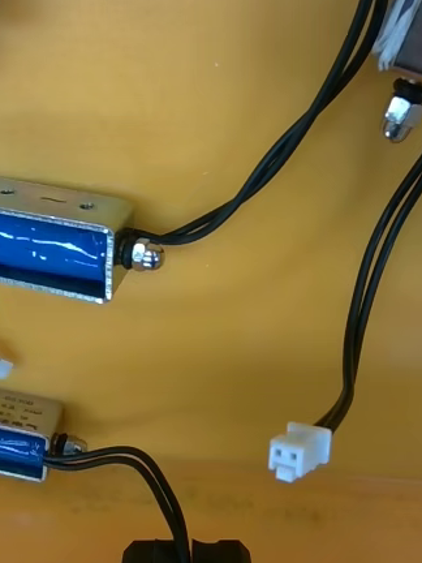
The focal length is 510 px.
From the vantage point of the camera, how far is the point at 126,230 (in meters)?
0.097

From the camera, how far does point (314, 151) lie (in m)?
0.093

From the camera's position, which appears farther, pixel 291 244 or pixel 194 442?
pixel 194 442

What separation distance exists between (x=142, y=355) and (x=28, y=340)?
1.07 inches

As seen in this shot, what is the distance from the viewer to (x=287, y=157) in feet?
0.287

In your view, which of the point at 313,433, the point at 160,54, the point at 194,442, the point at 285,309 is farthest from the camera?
the point at 194,442

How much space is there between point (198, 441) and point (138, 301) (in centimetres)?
4.4

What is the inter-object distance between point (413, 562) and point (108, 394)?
83mm

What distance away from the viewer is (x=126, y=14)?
0.274 feet

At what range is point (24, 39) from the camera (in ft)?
0.282

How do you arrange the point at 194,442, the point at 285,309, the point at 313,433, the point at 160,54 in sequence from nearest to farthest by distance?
the point at 313,433
the point at 160,54
the point at 285,309
the point at 194,442

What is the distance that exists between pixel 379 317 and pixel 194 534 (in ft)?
0.223

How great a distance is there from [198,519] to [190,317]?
0.174 ft

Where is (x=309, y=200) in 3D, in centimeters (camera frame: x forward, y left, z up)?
(9.7, -1.8, 1.5)

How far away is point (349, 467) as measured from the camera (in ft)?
0.436

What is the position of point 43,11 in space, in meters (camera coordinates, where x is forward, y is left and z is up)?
(0.084, 0.027, 0.044)

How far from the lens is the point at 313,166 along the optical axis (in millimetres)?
94

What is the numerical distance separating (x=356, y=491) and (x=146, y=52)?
11.5 centimetres

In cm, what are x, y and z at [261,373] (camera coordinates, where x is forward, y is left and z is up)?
(11.9, -1.2, -2.2)

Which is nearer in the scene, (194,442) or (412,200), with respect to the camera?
(412,200)

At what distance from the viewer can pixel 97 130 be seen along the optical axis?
93 mm

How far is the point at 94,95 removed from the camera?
0.090 m

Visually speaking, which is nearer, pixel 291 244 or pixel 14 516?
pixel 291 244
